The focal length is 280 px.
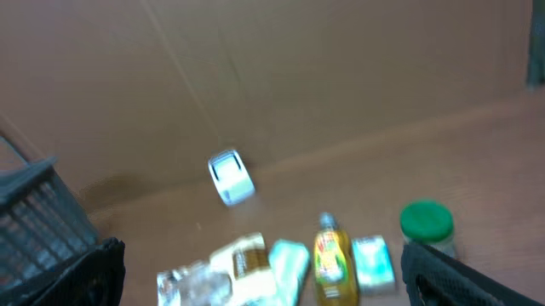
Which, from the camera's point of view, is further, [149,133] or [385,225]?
[149,133]

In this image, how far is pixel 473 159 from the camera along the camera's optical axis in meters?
0.546

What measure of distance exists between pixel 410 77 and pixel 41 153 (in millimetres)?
1187

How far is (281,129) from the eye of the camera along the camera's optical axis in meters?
0.790

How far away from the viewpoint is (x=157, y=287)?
578 millimetres

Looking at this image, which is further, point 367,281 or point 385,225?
point 385,225

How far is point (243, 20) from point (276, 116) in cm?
25.5

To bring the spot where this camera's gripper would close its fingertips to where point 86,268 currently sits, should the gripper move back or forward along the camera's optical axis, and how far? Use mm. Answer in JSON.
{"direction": "back", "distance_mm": 19}

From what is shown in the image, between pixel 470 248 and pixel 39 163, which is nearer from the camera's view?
pixel 470 248

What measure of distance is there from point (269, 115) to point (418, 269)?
27.63 inches

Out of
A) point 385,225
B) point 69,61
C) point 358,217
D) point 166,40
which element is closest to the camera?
point 385,225

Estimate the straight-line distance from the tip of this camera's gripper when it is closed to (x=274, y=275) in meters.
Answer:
0.406

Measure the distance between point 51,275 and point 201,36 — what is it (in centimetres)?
70.4

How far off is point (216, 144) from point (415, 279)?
2.575ft

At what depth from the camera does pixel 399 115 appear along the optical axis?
727 millimetres

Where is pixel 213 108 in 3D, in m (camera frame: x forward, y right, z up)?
(0.780, -0.160, 0.123)

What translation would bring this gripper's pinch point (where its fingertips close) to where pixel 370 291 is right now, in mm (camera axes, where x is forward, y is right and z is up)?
(306, 148, -169)

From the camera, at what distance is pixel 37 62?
30.56 inches

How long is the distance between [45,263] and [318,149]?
719mm

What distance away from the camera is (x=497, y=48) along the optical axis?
62.4 cm

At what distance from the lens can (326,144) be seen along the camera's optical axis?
79.6 cm

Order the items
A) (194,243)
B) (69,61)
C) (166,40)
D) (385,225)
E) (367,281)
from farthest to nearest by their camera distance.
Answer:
1. (69,61)
2. (166,40)
3. (194,243)
4. (385,225)
5. (367,281)

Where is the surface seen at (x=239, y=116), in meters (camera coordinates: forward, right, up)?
(0.783, -0.085, 0.102)

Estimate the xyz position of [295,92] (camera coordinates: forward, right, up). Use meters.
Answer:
(0.729, 0.068, 0.158)

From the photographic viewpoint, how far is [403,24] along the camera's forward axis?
0.621 m

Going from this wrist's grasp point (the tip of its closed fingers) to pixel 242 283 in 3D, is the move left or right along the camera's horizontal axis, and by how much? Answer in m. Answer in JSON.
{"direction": "left", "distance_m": 0.047}

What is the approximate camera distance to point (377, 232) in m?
0.489
